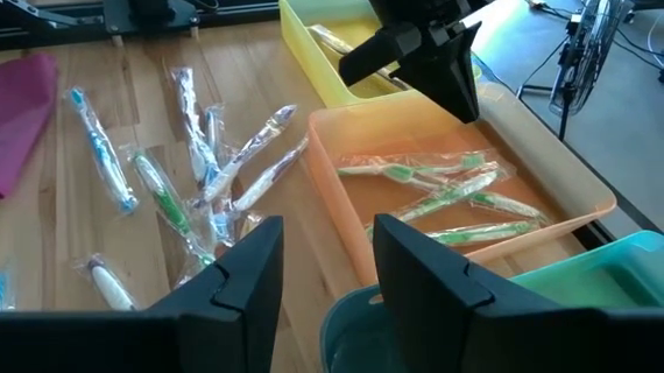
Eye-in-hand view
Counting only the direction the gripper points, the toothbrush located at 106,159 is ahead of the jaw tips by 0.264 m.
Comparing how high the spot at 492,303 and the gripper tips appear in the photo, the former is lower.
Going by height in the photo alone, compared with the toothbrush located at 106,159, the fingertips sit lower.
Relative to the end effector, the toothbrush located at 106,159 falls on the left.
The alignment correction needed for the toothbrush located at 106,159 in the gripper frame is 0.208 m left and 0.076 m down.
